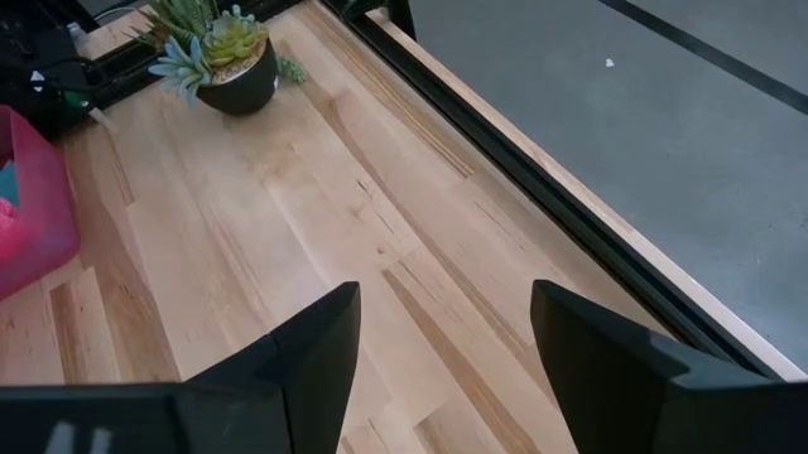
For pointing at the plant seen at [222, 51], the required shift in the wrist image is up.
With the gripper as reference, the plant seen at [222, 51] sits to the left.
The gripper's remaining advance to be level with the plant seen at [222, 51] is 34.0 centimeters.
